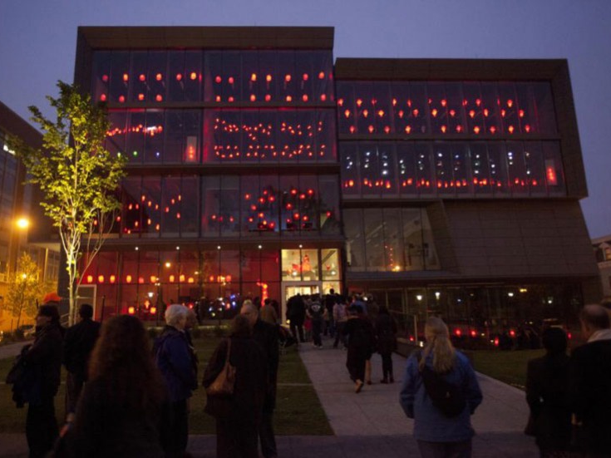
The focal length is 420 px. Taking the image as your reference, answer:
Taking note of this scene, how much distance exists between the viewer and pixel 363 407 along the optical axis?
25.4 ft

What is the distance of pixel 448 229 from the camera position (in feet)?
99.2

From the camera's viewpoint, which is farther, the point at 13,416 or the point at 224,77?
the point at 224,77

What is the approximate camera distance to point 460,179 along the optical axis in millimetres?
31430

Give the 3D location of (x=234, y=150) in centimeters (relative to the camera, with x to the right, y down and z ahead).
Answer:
(-474, -522, 2729)

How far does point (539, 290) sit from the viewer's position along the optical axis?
30.6 m

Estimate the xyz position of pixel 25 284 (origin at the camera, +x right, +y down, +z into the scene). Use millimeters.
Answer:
(-24991, 4971, 35774)

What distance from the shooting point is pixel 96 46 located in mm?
27950

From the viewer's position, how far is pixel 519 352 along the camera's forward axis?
17595 mm

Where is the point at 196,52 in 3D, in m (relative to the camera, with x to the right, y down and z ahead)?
(-7.58, -12.25, 28.55)

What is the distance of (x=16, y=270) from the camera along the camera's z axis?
155ft

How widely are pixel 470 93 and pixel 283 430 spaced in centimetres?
3239

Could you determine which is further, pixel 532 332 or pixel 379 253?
pixel 379 253

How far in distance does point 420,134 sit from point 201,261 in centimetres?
1863

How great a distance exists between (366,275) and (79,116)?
21.3 m

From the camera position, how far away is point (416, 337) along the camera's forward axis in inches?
597

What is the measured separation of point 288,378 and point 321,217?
1719cm

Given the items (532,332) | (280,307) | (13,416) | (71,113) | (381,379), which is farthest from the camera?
(280,307)

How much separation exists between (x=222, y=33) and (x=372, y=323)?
2508 cm

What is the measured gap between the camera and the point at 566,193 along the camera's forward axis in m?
31.6

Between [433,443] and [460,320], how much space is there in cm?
1778

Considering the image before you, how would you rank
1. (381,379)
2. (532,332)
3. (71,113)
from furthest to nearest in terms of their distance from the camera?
(532,332) → (71,113) → (381,379)

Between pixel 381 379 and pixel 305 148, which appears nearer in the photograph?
pixel 381 379
